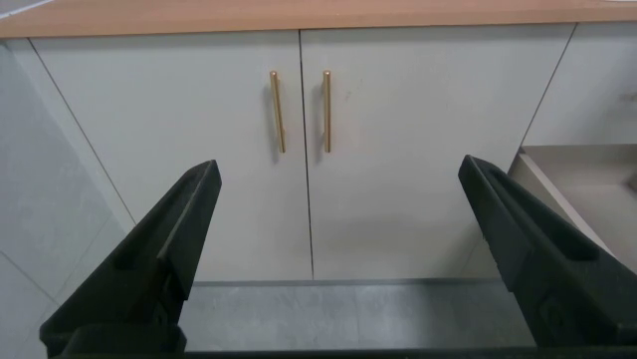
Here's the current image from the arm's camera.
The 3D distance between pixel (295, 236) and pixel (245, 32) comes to four hundred fifty-three millimetres.
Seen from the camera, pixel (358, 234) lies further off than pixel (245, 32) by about two hundred ninety-seven millimetres.
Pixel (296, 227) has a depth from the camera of seven hundred thirty-five millimetres.
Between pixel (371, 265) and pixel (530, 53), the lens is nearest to pixel (530, 53).
